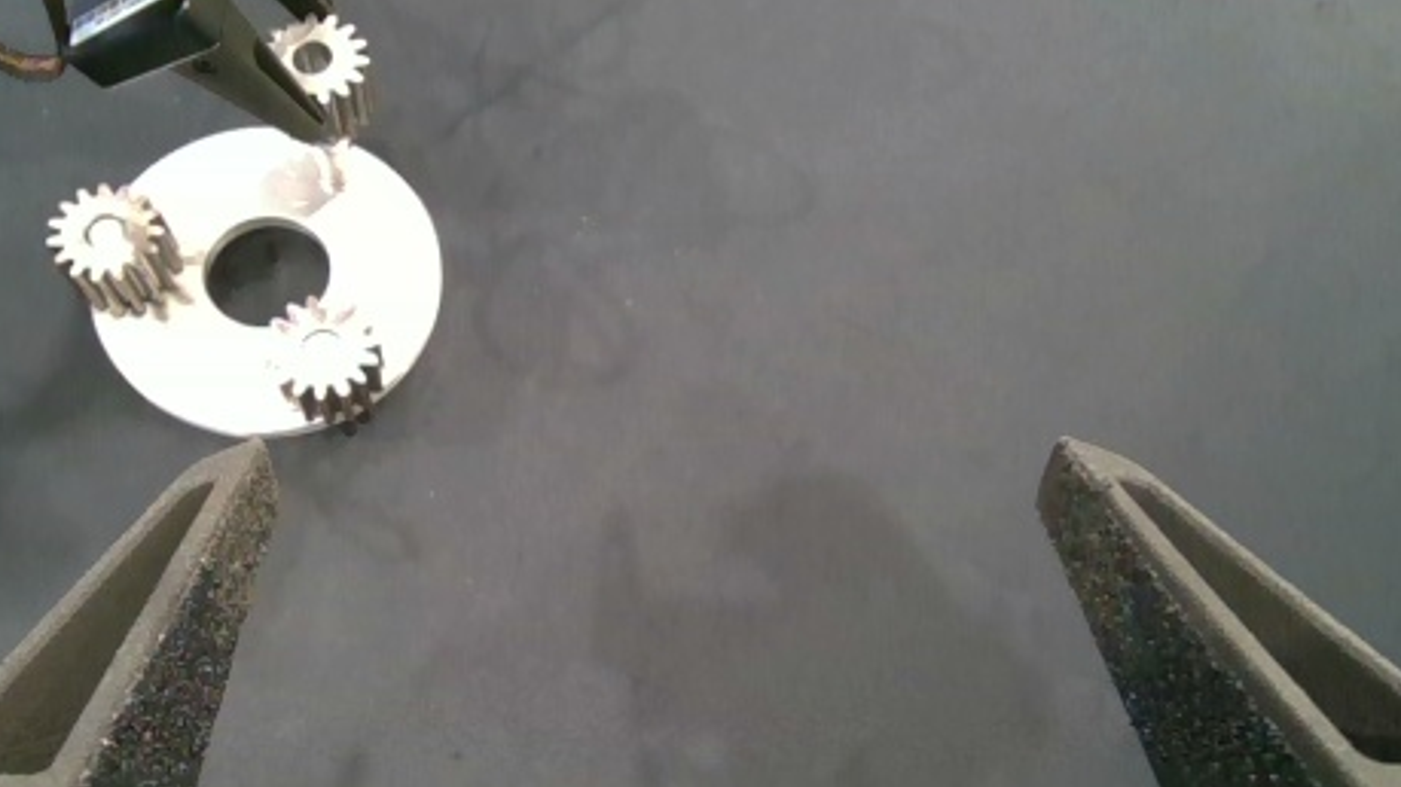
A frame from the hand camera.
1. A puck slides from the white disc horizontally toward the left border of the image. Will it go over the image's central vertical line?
No.
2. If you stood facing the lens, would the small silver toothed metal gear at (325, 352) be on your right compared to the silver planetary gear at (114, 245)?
No.
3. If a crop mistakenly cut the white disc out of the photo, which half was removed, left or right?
Left.
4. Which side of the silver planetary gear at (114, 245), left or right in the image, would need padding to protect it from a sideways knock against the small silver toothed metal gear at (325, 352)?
Right.
